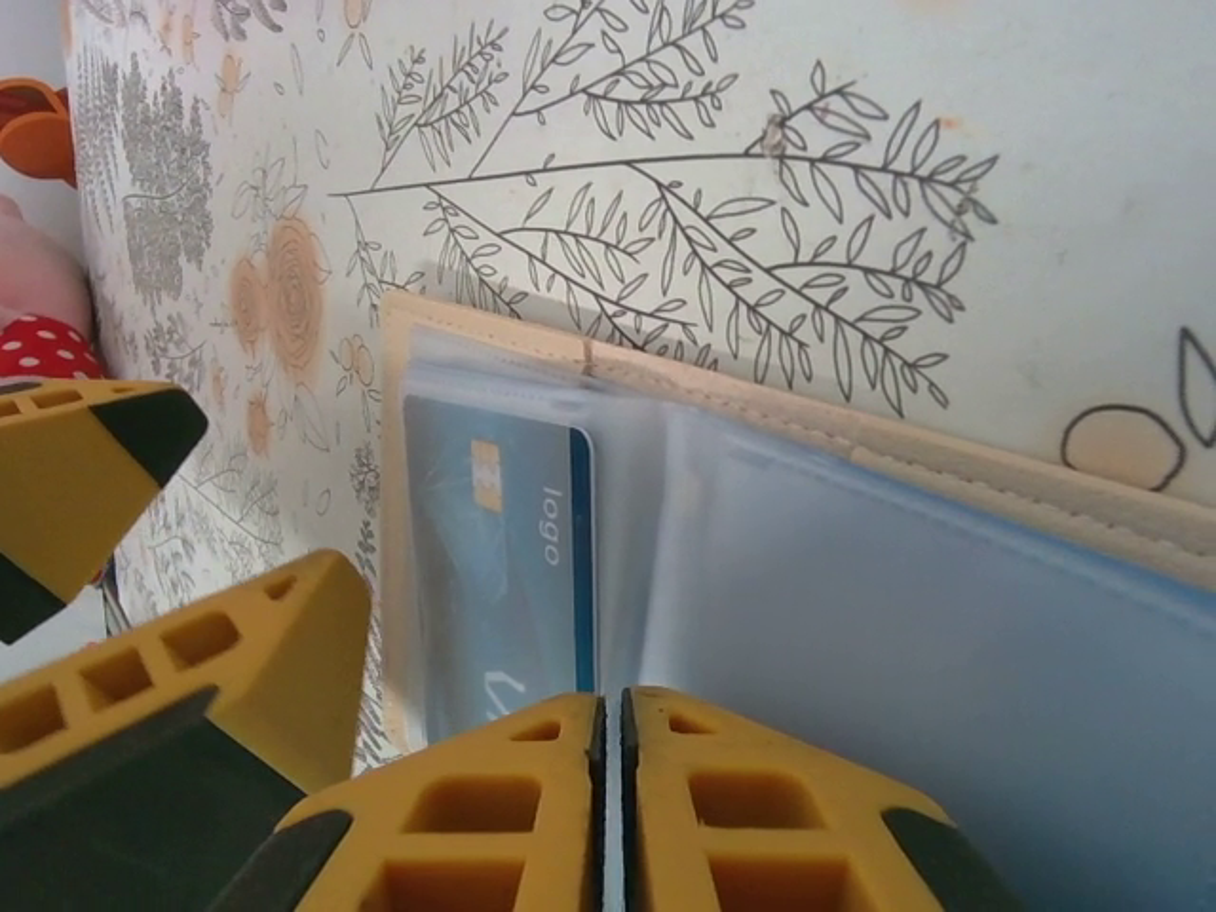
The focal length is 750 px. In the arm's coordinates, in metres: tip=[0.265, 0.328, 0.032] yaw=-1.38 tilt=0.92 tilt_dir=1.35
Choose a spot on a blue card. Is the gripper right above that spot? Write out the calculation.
Blue card: at (498, 572)
Going straight down, the gripper lands at: (696, 692)
Gap right in the picture: about -0.045 m
Gap up in the picture: about 0.008 m
Picture right, in the arm's axes = (cos(yaw), sin(yaw)) = (cos(-1.38), sin(-1.38)) = (0.190, -0.982)
Picture up, in the arm's axes = (-sin(yaw), cos(yaw)) = (0.982, 0.190)
Move = gap right * picture right + gap up * picture up = -0.045 * (0.190, -0.982) + 0.008 * (0.982, 0.190) = (-0.001, 0.046) m
Target = tip + move = (0.265, 0.328) + (-0.001, 0.046) = (0.264, 0.374) m
Distance to move = sqrt((-0.001)^2 + 0.046^2) = 0.046 m
Lined up (within 0.02 m)? 0.046 >= 0.02, so no
